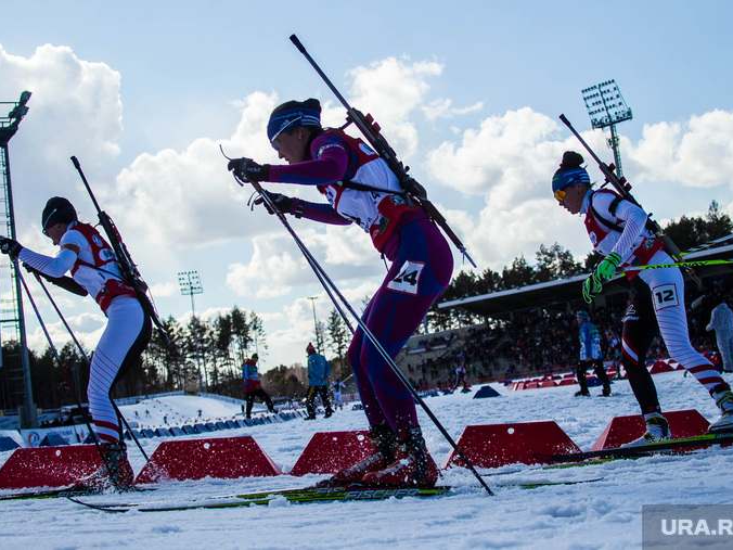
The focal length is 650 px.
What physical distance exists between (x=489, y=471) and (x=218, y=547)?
2.19 m

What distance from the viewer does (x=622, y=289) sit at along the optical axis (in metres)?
41.2

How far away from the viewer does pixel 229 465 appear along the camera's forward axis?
484 centimetres

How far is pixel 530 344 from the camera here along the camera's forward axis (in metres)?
39.4

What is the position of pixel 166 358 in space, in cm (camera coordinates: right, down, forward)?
(-2397, 999, 7752)

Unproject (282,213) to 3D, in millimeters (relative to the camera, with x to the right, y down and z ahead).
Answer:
(-486, -358, 3755)

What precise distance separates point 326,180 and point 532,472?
74.4 inches

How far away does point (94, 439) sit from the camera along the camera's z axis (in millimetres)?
4589

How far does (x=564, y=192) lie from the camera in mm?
4576

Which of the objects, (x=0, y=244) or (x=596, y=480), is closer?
(x=596, y=480)

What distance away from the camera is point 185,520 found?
107 inches

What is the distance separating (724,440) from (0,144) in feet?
96.8

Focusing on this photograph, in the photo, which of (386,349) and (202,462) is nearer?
(386,349)

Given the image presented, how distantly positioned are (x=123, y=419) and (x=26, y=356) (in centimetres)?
2324

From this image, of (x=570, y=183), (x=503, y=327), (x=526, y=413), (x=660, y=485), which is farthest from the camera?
(x=503, y=327)

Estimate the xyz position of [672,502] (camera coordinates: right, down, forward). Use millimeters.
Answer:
(1024, 761, 2190)

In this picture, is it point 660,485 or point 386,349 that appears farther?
point 386,349

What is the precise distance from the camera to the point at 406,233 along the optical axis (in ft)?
11.0

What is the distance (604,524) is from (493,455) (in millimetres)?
2344

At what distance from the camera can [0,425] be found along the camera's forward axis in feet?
99.1

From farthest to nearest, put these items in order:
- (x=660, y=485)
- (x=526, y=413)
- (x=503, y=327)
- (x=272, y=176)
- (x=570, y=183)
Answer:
1. (x=503, y=327)
2. (x=526, y=413)
3. (x=570, y=183)
4. (x=272, y=176)
5. (x=660, y=485)

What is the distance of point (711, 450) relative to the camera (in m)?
3.73

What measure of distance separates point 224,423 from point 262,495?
11.6 metres
